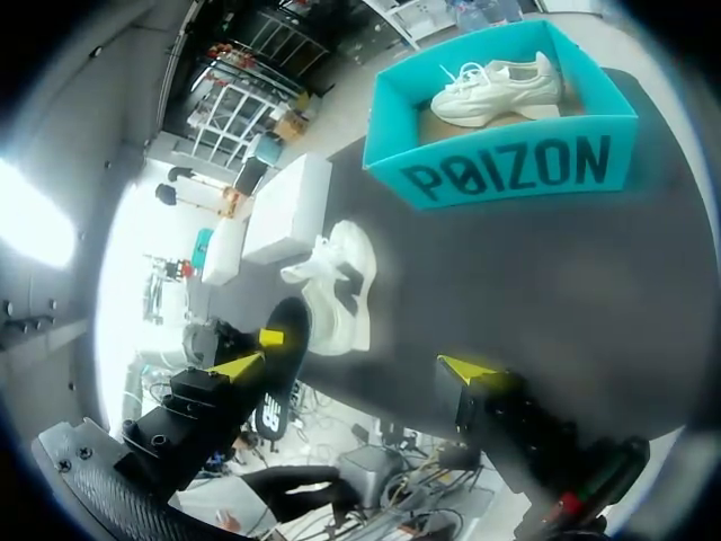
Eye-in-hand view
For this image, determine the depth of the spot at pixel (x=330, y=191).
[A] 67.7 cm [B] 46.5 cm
A
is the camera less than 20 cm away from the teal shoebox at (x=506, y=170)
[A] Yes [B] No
B
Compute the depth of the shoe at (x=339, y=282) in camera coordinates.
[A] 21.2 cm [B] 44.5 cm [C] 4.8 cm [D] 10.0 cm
B
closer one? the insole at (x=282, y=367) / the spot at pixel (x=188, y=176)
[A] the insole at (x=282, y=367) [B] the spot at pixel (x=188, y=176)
A
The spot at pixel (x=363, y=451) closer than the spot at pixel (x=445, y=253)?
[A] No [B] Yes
A
